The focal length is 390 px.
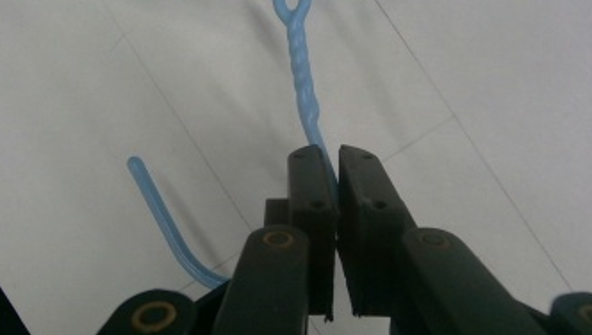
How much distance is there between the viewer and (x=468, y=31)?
147mm

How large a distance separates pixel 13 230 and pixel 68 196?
0.030 m

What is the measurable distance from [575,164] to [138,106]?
17.4 cm

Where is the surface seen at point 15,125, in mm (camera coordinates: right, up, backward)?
(-120, 18, -163)

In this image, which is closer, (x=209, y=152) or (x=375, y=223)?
(x=375, y=223)

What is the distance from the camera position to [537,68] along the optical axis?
147 mm

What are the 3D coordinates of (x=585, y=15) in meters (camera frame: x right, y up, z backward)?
(0.109, 0.057, -0.144)

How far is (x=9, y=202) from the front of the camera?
0.541 feet

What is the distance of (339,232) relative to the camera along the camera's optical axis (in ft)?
0.283

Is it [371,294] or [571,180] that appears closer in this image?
[371,294]

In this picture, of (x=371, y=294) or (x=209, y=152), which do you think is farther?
(x=209, y=152)

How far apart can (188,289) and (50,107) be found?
96 millimetres

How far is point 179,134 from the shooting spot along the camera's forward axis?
158 millimetres

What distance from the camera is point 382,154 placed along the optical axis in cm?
15.3

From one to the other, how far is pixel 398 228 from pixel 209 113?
10.5 cm

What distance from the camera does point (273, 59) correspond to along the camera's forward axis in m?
0.153

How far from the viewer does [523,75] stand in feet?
0.483

